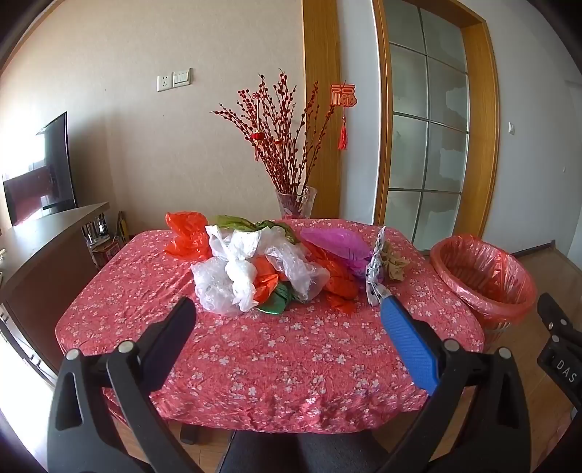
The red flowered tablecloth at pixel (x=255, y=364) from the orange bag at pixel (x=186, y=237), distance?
0.27 m

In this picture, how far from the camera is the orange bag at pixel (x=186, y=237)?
0.38 m

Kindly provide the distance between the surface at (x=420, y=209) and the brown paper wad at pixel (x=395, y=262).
1.37 m

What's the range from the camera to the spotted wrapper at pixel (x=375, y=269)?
0.30 m

